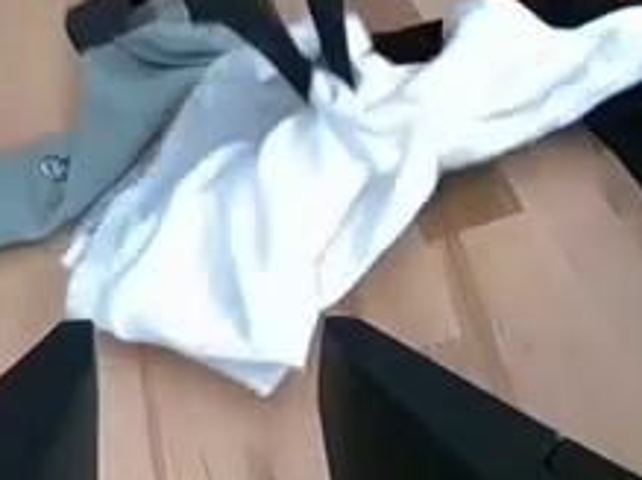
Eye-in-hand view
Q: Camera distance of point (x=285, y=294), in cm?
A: ~42.3 centimeters.
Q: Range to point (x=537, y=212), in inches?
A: ~17.1 inches.
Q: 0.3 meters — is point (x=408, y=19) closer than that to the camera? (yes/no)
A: No.
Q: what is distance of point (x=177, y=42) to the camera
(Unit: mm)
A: ~539 millimeters.
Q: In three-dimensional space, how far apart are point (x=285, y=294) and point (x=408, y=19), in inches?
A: ~7.6 inches.
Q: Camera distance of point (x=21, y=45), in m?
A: ~0.611 meters.
